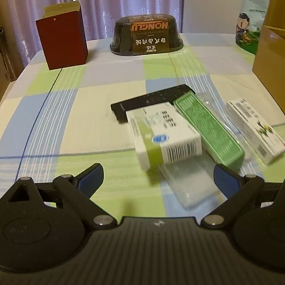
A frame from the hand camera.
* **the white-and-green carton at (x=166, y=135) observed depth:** 206mm
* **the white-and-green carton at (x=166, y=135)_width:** 70mm
